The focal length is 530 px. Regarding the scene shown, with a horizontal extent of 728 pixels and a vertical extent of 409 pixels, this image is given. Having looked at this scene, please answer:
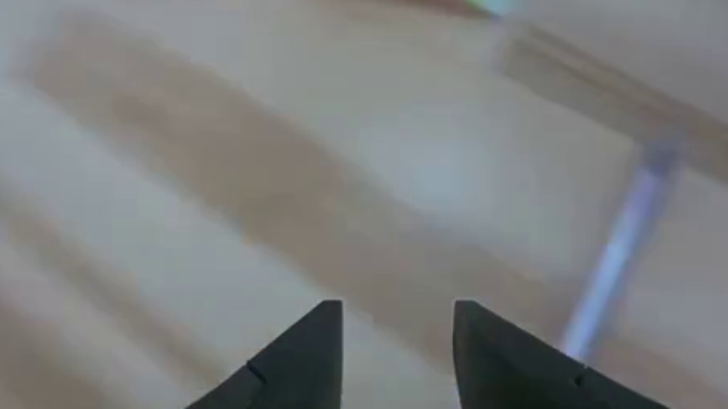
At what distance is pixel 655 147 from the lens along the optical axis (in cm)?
16.7

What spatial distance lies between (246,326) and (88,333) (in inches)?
2.13

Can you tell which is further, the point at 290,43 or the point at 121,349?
the point at 290,43

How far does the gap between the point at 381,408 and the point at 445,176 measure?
2.93 inches

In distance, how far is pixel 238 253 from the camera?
0.171 metres

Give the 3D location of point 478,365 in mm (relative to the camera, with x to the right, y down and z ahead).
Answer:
(19, 27, 88)

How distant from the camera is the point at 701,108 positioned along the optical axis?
0.170m

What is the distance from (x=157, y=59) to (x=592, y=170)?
0.160 metres

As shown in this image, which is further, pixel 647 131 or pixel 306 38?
pixel 306 38

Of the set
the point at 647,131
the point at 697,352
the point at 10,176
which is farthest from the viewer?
the point at 10,176

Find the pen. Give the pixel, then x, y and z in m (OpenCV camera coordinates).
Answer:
(614, 250), at (0.075, 0.014, 0.158)

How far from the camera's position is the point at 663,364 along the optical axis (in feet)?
0.482

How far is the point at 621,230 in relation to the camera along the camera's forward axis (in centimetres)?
16.0

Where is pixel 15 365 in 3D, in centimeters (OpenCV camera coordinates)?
(-11.6, 5.3, 16.7)

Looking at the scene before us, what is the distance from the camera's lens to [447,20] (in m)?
0.190

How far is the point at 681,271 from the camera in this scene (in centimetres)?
15.4

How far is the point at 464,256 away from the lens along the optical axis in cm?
16.3

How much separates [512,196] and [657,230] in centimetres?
4.3
